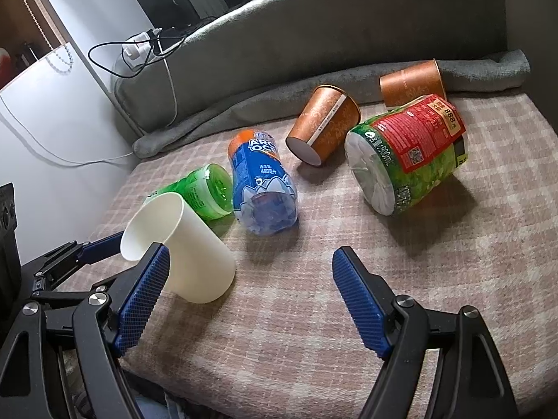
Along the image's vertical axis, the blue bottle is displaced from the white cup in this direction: up.
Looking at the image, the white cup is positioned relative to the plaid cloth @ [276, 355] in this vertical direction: up.
